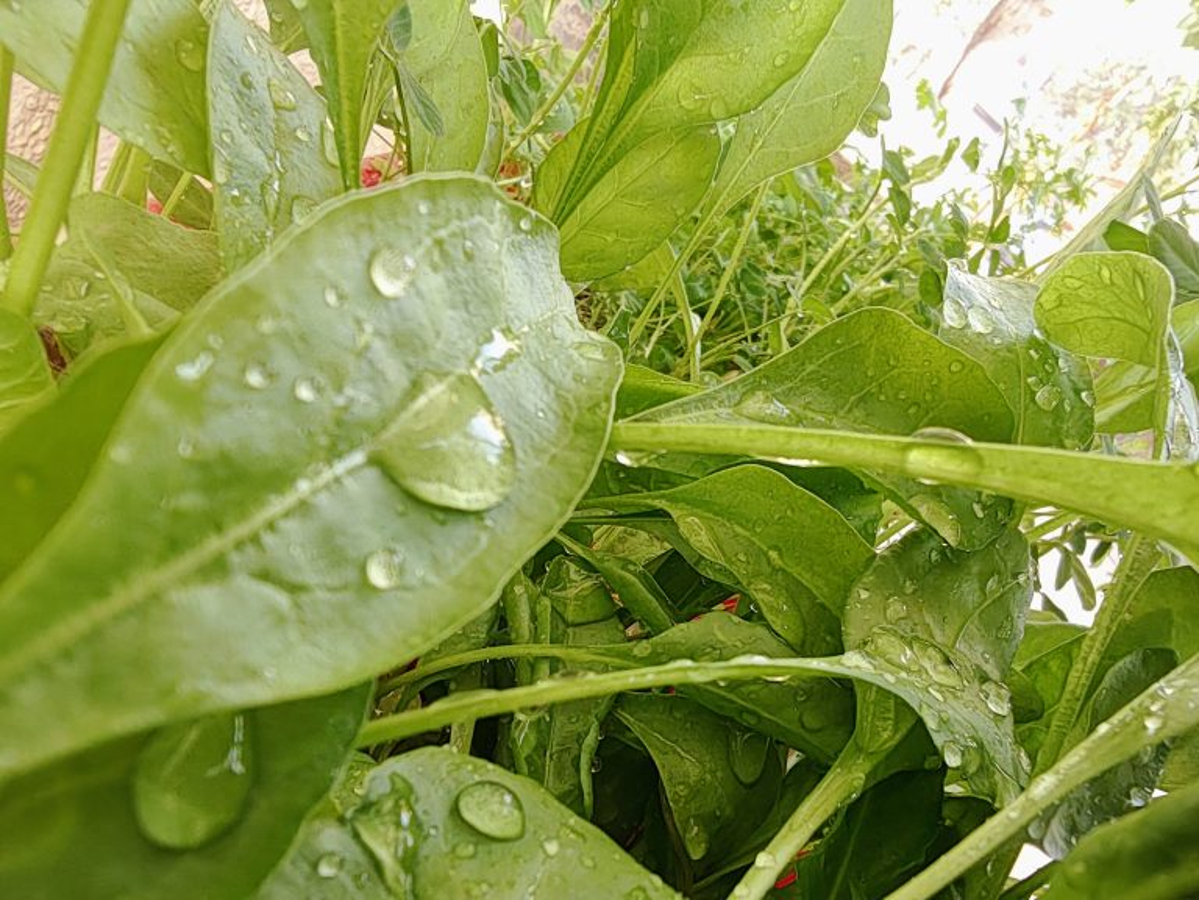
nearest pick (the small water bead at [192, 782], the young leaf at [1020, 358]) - the small water bead
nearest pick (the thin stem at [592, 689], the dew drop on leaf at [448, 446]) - the dew drop on leaf
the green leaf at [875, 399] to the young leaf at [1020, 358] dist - 2 centimetres
